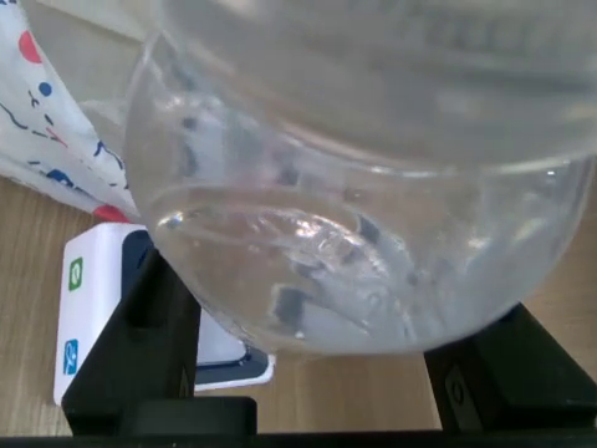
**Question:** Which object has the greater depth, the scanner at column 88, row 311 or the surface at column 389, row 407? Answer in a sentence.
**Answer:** The surface at column 389, row 407 is farther.

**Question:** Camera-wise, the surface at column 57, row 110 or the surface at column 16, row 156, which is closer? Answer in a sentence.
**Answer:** The surface at column 57, row 110 is nearer the lens.

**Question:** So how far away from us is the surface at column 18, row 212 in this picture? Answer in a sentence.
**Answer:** Its depth is about 23 centimeters.

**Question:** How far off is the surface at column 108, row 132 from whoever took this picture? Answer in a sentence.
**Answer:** The camera is 28 centimeters from the surface at column 108, row 132.

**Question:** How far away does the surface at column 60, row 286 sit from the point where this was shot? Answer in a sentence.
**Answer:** Its depth is about 24 centimeters.

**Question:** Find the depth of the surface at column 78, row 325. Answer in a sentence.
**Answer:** That's 22 centimeters.

